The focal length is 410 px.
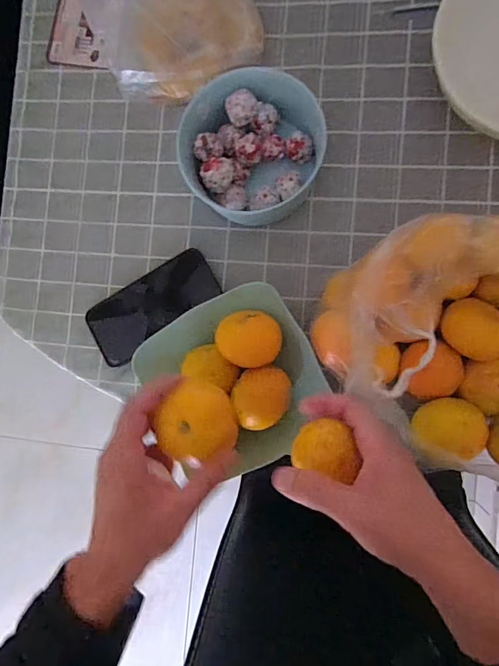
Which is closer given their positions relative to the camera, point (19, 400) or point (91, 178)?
point (91, 178)

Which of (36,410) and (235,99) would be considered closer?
(235,99)

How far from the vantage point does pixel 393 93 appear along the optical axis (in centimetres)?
47.0

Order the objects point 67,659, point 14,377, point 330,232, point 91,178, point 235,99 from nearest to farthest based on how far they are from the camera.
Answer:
1. point 67,659
2. point 235,99
3. point 330,232
4. point 91,178
5. point 14,377

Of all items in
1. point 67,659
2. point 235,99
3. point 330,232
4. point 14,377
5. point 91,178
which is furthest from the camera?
point 14,377

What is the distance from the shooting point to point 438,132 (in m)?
0.461

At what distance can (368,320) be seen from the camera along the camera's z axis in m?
0.338

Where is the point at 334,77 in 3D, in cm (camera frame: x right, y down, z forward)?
(10.0, -30.1, 48.0)

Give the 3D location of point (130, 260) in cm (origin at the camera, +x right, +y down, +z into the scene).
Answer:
(-14.9, -9.1, 51.2)

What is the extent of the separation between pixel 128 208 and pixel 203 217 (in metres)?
0.099

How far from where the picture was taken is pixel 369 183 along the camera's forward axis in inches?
18.41

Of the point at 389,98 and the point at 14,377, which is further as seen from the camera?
the point at 14,377

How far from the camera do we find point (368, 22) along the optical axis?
1.582ft

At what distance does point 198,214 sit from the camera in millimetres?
495

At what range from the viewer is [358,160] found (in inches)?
18.52

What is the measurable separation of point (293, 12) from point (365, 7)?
3.30 inches

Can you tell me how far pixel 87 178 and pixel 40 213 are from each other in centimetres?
7.7

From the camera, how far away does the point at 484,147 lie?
0.453 meters

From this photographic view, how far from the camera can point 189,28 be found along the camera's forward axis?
459 mm

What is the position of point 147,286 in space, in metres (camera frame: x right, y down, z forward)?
(-0.124, -0.057, 0.498)

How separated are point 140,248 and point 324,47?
329 millimetres

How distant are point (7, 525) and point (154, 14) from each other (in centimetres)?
189.8

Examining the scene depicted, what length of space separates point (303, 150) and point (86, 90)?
1.019 feet
